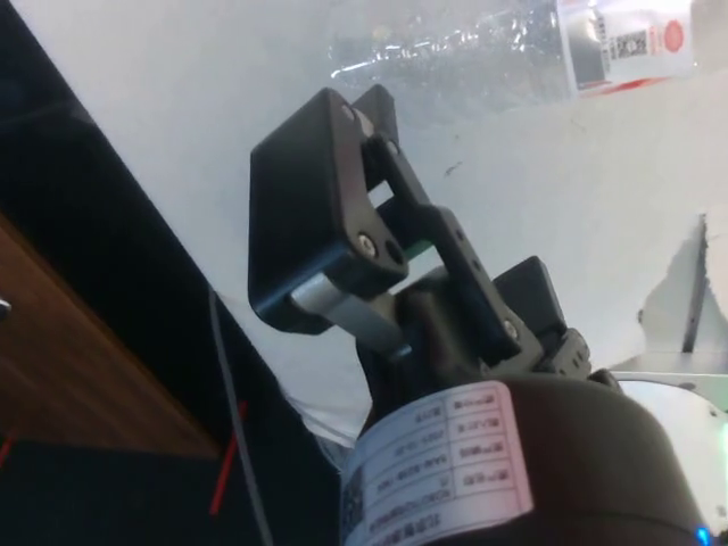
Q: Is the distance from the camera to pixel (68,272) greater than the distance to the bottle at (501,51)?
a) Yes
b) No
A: a
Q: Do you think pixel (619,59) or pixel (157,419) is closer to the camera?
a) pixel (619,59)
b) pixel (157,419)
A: a
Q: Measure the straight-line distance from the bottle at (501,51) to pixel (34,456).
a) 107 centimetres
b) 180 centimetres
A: a
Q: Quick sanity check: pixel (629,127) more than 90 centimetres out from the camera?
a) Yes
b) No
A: b
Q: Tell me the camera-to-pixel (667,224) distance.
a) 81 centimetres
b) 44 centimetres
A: b
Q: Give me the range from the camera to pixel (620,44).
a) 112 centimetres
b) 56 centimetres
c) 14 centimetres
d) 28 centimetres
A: d
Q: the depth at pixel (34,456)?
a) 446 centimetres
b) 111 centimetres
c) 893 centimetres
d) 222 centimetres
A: b
